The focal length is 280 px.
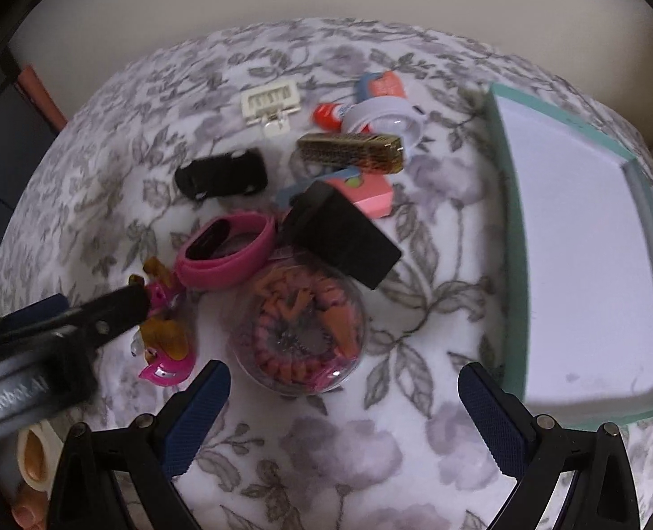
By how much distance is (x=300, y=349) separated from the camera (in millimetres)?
127

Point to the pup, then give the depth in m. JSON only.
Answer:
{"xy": [163, 325], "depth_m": 0.131}

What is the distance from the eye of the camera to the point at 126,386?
148mm

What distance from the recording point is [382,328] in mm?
149

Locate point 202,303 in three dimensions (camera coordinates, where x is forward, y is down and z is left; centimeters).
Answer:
(16.6, 2.4, 8.1)

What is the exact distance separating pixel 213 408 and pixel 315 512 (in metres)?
0.098

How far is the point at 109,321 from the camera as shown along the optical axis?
3.24 inches

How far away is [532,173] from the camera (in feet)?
0.572

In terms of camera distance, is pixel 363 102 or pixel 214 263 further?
pixel 363 102

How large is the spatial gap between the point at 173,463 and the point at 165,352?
0.269 feet

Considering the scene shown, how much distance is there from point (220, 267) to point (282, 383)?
66 millimetres

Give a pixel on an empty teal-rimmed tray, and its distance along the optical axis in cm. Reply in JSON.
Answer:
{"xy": [512, 218], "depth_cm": 14.6}

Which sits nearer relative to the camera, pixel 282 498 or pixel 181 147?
pixel 282 498

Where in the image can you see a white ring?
[382, 119]

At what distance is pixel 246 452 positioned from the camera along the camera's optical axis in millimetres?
128

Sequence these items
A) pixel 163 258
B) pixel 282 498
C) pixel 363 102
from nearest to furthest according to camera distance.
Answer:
pixel 282 498 → pixel 363 102 → pixel 163 258

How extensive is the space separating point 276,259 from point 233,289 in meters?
0.039

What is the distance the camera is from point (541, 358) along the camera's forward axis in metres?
0.125

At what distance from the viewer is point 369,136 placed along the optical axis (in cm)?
15.1

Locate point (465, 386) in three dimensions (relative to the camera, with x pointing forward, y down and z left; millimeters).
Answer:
(92, 48, -55)
